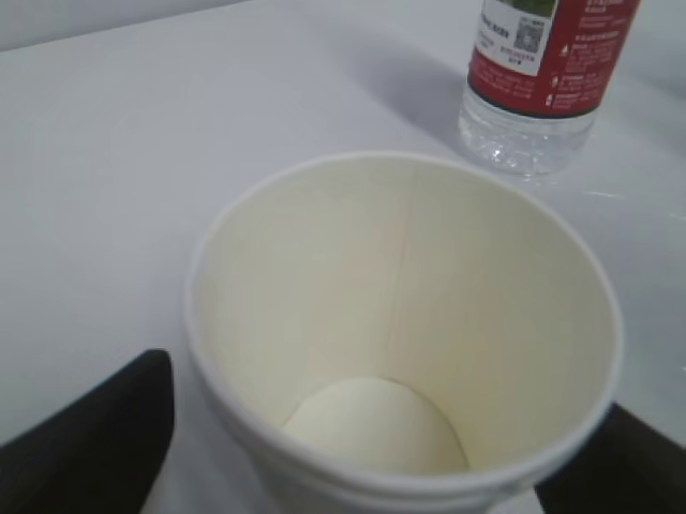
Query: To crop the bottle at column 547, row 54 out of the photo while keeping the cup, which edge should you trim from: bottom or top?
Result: Top.
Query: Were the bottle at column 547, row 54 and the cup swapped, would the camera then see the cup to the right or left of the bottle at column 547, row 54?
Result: Right.
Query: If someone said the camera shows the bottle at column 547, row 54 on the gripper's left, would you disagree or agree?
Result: Disagree.
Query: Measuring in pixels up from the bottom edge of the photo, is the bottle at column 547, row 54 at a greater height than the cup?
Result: Yes.
